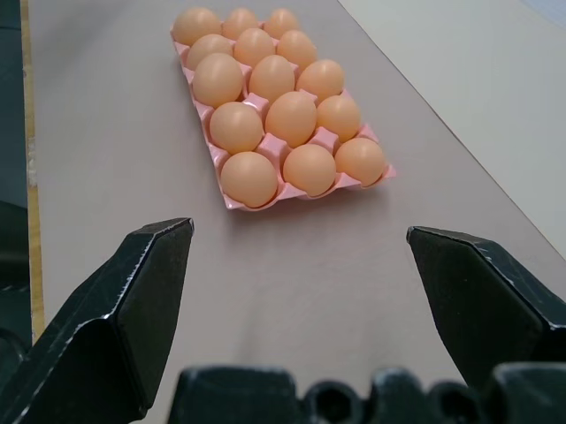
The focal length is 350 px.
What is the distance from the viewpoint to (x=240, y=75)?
28.9 centimetres

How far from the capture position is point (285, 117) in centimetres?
26.6

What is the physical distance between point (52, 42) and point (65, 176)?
7.48 inches

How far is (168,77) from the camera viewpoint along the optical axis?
1.126 feet

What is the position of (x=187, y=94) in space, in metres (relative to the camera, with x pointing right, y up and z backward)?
(-0.086, 0.111, -0.331)

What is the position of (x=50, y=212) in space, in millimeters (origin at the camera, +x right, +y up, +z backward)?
(-154, -1, -236)

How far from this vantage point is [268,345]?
20.0cm

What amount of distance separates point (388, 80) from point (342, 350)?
1.003 feet

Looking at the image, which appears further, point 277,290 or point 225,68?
point 225,68

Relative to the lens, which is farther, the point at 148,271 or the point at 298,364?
the point at 298,364

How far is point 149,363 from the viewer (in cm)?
6.8

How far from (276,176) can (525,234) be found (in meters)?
0.202

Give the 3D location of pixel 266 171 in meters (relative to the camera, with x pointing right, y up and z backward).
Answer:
(-0.008, 0.026, -0.234)

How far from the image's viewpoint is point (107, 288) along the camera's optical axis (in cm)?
6.2

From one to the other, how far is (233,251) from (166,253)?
15.7cm

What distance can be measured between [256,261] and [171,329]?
0.497 ft

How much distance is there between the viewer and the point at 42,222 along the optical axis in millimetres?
230

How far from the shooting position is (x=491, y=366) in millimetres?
67

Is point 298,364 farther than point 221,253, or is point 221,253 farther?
point 221,253

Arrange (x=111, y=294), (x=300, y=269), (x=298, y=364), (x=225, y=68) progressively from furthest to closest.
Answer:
(x=225, y=68), (x=300, y=269), (x=298, y=364), (x=111, y=294)

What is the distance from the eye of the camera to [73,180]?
0.835 ft

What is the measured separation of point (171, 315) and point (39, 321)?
0.160m

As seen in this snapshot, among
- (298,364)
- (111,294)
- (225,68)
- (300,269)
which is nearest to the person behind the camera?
(111,294)
